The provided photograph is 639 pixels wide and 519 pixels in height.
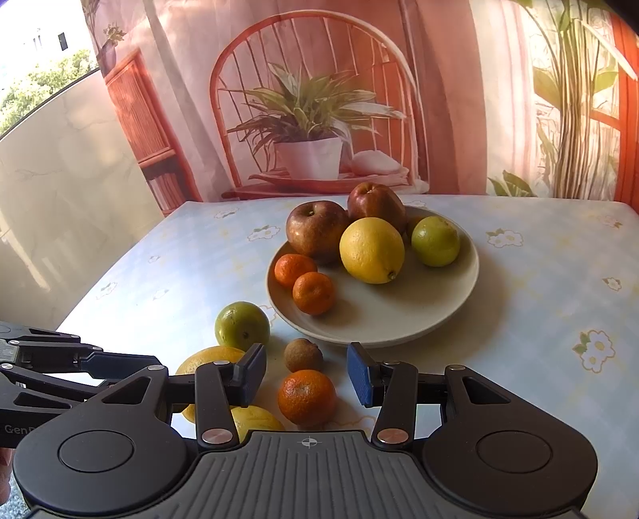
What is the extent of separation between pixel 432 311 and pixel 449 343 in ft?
0.10

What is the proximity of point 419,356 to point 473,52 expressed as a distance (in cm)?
44.9

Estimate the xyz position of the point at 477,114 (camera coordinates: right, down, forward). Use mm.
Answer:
(279, -269, 373)

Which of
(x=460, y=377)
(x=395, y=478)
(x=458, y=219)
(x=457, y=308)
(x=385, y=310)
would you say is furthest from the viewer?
(x=458, y=219)

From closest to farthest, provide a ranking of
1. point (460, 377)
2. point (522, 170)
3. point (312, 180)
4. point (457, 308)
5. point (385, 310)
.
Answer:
point (460, 377)
point (457, 308)
point (385, 310)
point (522, 170)
point (312, 180)

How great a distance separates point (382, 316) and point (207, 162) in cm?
58.4

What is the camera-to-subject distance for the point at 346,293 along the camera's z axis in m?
0.27

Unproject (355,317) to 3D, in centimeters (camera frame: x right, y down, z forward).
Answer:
(4.1, 3.1, 24.4)

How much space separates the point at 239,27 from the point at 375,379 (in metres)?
0.58

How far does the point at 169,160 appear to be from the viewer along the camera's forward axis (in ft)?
2.17

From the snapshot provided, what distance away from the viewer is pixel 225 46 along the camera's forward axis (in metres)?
0.42

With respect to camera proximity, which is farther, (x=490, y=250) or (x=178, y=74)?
(x=178, y=74)

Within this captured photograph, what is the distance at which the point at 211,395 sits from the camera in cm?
7.4

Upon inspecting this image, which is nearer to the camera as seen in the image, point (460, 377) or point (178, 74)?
point (460, 377)

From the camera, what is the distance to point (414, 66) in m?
0.36

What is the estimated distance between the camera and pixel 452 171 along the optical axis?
0.46 meters

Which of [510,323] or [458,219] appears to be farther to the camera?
[458,219]

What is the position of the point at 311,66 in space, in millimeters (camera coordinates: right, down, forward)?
(9, -358, 410)

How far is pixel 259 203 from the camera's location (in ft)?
1.65

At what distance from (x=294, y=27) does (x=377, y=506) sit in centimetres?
56.3

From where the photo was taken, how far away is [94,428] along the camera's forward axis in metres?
0.05

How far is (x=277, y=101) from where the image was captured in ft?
1.58

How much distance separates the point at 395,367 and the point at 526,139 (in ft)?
1.67
